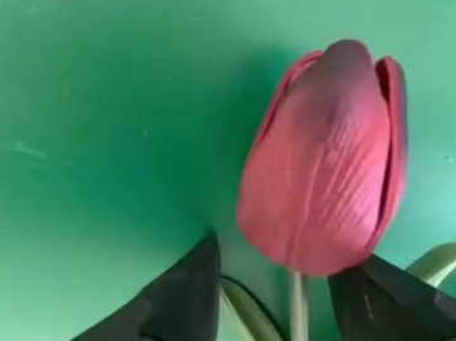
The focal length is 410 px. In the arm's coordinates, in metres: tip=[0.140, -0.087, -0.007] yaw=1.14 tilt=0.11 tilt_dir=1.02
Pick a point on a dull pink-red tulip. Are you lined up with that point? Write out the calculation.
Dull pink-red tulip: at (324, 153)
Where the gripper would land: (270, 255)
Error right in the image ≈ 0.004 m
Error up in the image ≈ 0.036 m
Image right, in the arm's axes = (cos(yaw), sin(yaw)) = (cos(1.14), sin(1.14)) = (0.418, 0.909)
Image up, in the arm's axes = (-sin(yaw), cos(yaw)) = (-0.909, 0.418)
Move = error right × image right + error up × image up = 0.004 × (0.418, 0.909) + 0.036 × (-0.909, 0.418) = (-0.031, 0.019) m
New position = tip + move = (0.140, -0.087) + (-0.031, 0.019) = (0.109, -0.068) m
Distance to move = √((-0.031)² + 0.019²) = 0.036 m
Lined up (within 0.02 m)? 0.036 ≥ 0.02, so no
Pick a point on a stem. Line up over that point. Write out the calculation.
Stem: at (298, 329)
Where the gripper would land: (270, 255)
Error right in the image ≈ 0.008 m
Error up in the image ≈ -0.022 m
Image right, in the arm's axes = (cos(yaw), sin(yaw)) = (cos(1.14), sin(1.14)) = (0.418, 0.909)
Image up, in the arm's axes = (-sin(yaw), cos(yaw)) = (-0.909, 0.418)
Move = error right × image right + error up × image up = 0.008 × (0.418, 0.909) + (-0.022) × (-0.909, 0.418) = (0.023, -0.002) m
New position = tip + move = (0.140, -0.087) + (0.023, -0.002) = (0.163, -0.089) m
Distance to move = √(0.023² + (-0.002)²) = 0.023 m
Already lined up (within 0.02 m)? 0.023 ≥ 0.02, so no
